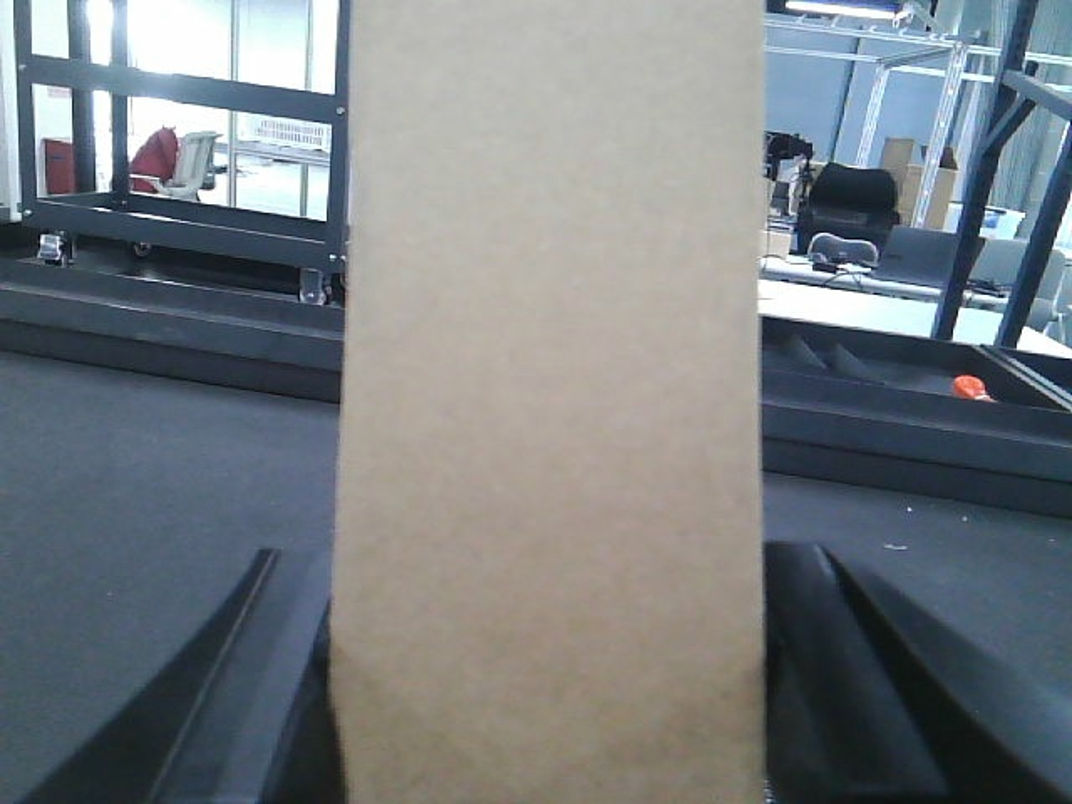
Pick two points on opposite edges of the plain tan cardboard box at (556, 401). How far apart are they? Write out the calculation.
Physical size: about 4.9 cm
Edges: (342, 401), (759, 401)
Apparent size = 759 - 342 = 417 px
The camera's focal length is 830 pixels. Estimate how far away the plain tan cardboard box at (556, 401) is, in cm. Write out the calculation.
Distance from the camera = focal length * physical size / apparent size = 830 * 4.9 / 417 = 9.8 cm
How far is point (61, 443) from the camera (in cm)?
78.0
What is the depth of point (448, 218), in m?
0.099
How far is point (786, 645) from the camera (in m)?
0.089
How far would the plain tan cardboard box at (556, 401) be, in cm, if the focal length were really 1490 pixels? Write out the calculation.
Distance from the camera = focal length * physical size / apparent size = 1490 * 4.9 / 417 = 17.5 cm
